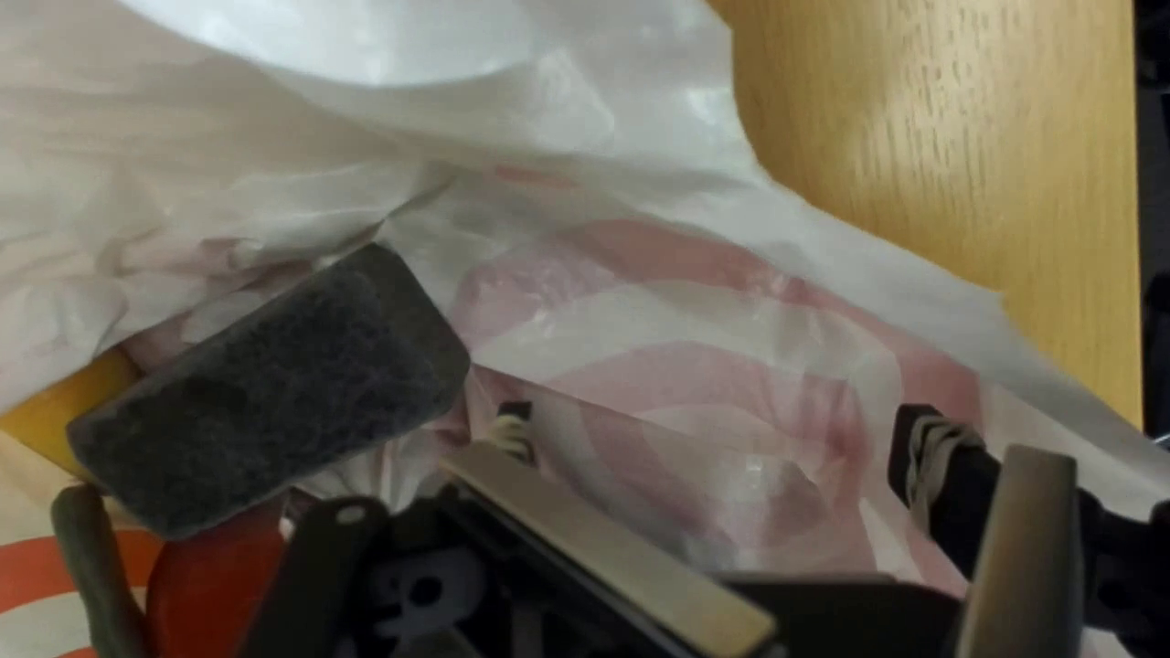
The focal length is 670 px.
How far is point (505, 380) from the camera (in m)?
0.224
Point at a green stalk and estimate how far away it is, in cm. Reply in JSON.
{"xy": [96, 570], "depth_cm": 21.0}
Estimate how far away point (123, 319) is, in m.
0.209
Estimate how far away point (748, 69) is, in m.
0.201
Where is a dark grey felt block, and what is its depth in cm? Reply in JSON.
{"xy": [274, 392], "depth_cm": 19.1}
